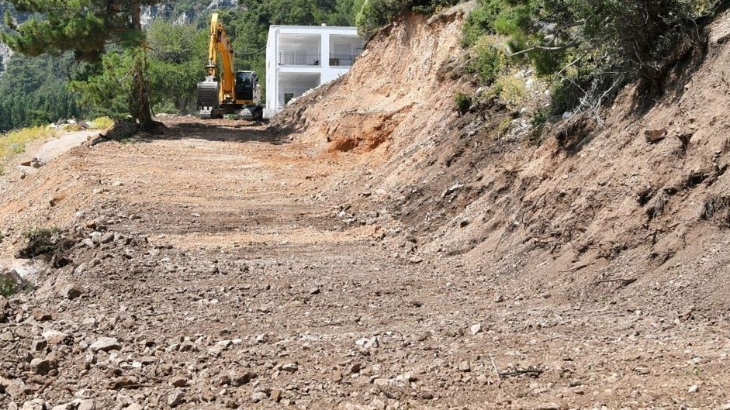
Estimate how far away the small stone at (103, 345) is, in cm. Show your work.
Endpoints: (89, 346), (121, 344)
Real size: about 22.8 cm
Size in pixels = sqrt((121 - 89)^2 + (346 - 344)^2) = 32 px
Focal length: about 820 px
Depth = focal length * real size / size in pixels = 820 * 22.8 / 32 = 584.2 cm
